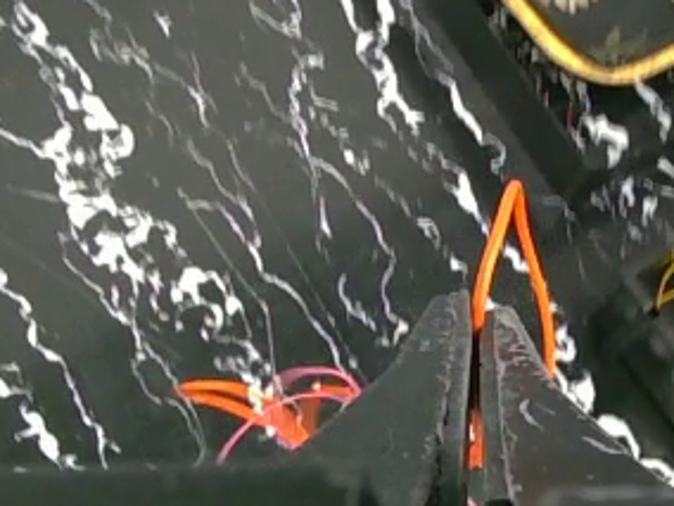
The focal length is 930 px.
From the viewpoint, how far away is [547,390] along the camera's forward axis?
4.06 inches

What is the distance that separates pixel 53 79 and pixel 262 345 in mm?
231

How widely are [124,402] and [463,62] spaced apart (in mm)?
333

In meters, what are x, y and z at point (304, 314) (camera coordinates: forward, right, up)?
(0.598, -0.018, -0.038)

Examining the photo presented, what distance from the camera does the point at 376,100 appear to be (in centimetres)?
66.4

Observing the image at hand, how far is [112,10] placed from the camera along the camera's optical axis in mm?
673

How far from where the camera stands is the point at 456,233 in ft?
2.061

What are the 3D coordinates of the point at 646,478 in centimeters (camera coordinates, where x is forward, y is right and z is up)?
(7.8, 2.7, -2.0)

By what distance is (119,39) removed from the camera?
2.179ft

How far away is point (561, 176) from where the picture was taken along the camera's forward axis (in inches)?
24.43

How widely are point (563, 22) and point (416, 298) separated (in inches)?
9.14

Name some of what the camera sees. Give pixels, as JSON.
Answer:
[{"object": "orange cable", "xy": [487, 264]}]

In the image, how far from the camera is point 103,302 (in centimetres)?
59.0

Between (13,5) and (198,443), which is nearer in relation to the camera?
(198,443)

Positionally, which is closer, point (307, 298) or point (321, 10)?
point (307, 298)

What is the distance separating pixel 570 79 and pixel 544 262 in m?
0.156

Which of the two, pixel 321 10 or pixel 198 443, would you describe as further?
pixel 321 10

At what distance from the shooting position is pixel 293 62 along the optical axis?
0.669m
